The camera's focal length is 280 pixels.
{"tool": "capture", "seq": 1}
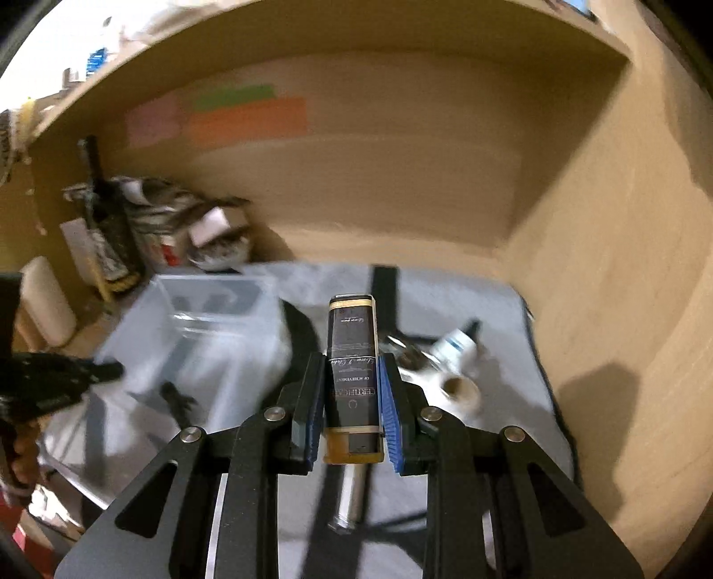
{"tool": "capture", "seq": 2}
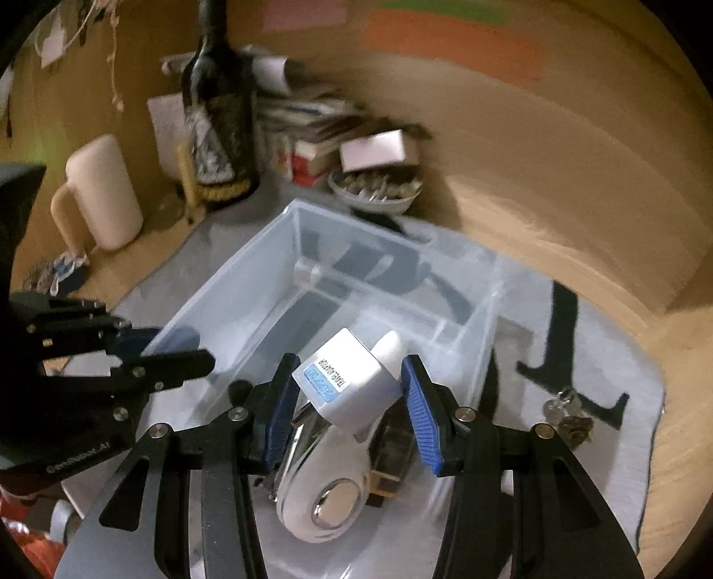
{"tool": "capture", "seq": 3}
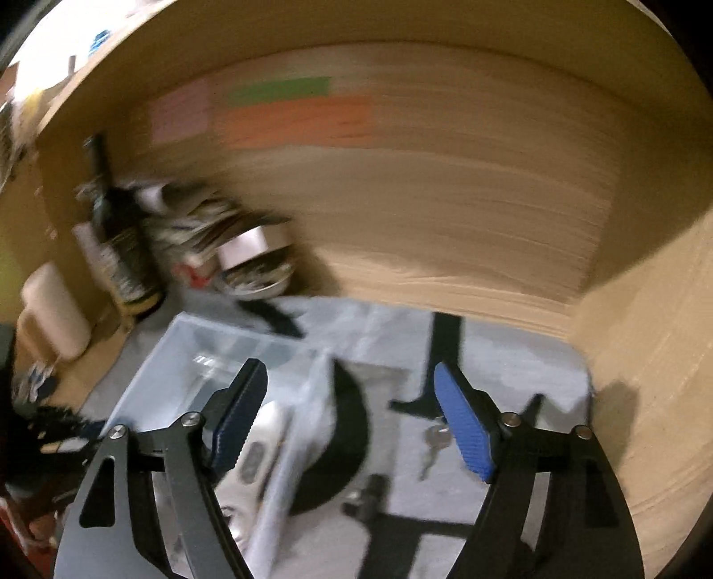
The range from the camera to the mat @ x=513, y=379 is 0.268 m.
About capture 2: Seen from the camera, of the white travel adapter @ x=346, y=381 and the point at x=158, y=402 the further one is the point at x=158, y=402.
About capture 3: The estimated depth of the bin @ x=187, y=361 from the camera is 0.257 m.
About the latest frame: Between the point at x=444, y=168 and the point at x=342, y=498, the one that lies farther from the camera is the point at x=444, y=168.
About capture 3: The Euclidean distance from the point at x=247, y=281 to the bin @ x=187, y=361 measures 0.130 m.
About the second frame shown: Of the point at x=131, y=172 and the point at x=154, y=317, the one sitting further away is the point at x=131, y=172.
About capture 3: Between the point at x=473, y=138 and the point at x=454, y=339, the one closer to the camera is the point at x=473, y=138.
